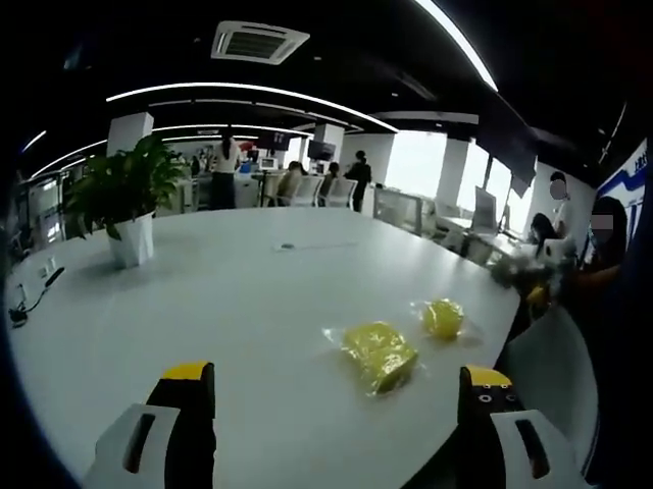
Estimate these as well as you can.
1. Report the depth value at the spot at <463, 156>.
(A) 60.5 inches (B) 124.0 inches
(B)
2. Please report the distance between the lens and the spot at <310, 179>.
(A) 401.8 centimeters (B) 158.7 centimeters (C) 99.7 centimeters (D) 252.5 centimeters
(D)
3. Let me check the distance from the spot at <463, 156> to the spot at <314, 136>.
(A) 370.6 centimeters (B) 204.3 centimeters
(A)
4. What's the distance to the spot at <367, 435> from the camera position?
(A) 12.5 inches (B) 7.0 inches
(B)
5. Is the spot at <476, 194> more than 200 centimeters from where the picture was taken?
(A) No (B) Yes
(A)
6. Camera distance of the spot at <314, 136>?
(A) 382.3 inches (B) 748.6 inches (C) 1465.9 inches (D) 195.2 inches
(D)
